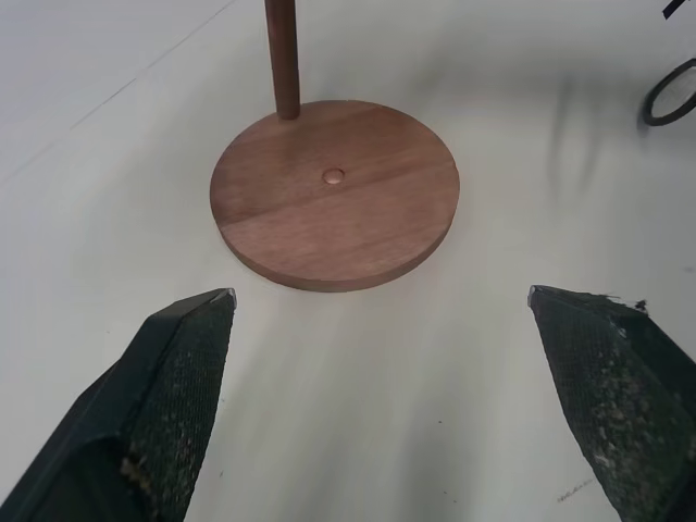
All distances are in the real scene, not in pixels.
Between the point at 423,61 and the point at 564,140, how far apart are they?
0.392 feet

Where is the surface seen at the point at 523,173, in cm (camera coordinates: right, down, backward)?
(10.4, -5.3, -25.3)

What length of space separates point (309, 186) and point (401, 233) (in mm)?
59

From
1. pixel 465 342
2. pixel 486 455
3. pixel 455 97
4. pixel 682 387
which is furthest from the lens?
pixel 455 97

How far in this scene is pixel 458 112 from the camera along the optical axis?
0.934ft

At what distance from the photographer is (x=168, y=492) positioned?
65 millimetres

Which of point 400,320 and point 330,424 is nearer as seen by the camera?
point 330,424

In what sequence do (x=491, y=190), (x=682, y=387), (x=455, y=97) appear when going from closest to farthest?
1. (x=682, y=387)
2. (x=491, y=190)
3. (x=455, y=97)

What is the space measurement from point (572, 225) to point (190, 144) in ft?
0.767

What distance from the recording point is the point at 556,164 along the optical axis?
0.841 ft

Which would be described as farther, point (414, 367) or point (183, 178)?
point (183, 178)

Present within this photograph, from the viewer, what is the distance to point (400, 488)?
6.35 inches

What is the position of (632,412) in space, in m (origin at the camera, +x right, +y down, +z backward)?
(0.045, 0.024, -0.067)

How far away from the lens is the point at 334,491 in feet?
0.530

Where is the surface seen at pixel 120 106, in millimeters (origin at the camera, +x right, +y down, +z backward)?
(-161, -111, -300)

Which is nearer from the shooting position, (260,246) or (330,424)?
(330,424)

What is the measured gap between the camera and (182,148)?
271mm

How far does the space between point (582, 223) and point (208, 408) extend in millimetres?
220

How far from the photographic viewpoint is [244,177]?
0.793 ft

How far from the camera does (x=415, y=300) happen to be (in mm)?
207

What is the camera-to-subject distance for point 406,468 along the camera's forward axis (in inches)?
6.51

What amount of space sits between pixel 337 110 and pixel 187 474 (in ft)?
0.796

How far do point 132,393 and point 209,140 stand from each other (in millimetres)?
242
